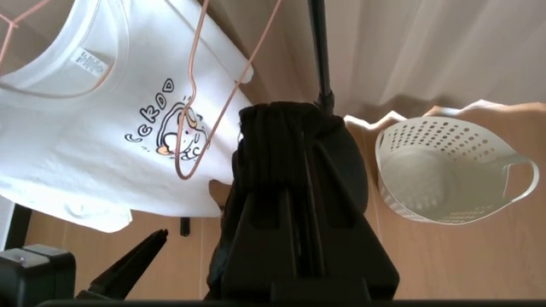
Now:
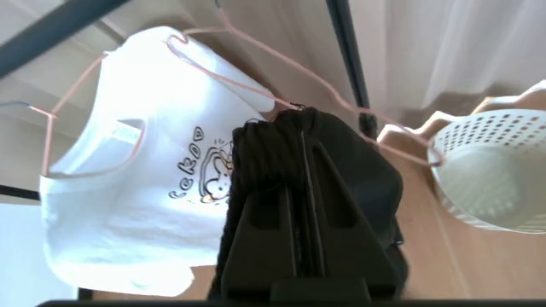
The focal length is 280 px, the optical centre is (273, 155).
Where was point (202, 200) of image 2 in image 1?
[157, 150]
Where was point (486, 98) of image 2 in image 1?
[434, 107]
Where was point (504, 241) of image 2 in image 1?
[424, 233]
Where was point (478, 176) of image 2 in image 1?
[414, 174]
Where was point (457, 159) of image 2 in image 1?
[401, 156]
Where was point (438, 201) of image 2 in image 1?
[378, 191]
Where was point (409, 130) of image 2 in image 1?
[364, 124]
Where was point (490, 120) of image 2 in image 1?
[432, 125]
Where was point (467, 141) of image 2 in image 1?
[412, 142]
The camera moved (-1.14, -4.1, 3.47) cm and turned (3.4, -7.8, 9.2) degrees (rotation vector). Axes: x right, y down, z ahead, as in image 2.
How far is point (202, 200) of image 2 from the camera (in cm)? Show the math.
Same point in image 1: (157, 150)
Lens distortion: small
Without the rotation = (157, 150) rotated by (-3.4, 7.8, -9.2) degrees = (201, 181)
Parallax in y = 181 - 200 = -19 px
Pixels from centre = 181 - 155 = 26 px
Depth = (focal length · move down - pixels from centre · move ahead) / parallax = (280 · (-4.1) - 26 · 3.47) / (-19) = (-1148 - 90.22) / (-19) = -1238.22 / (-19) = 65.2 cm
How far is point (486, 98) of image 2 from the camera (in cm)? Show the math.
Same point in image 1: (434, 107)
Lens distortion: small
Without the rotation = (434, 107) rotated by (-3.4, 7.8, -9.2) degrees = (477, 90)
Parallax in x = 477 - 486 = -9 px, too small to triangulate
Depth ≈ 105.2 cm
